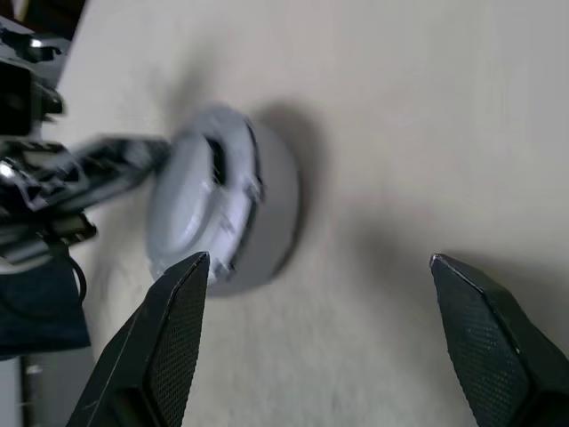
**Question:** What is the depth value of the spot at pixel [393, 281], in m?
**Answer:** about 0.113 m

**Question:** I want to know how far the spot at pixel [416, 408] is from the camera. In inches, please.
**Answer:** about 3.9 in

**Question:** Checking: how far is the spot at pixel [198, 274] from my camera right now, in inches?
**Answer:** about 3.6 in

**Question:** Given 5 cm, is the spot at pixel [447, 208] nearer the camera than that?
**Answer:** no

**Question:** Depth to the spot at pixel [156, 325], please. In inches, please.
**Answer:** about 2.7 in

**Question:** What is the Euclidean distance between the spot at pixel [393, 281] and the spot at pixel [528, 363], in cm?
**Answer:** about 5.2 cm

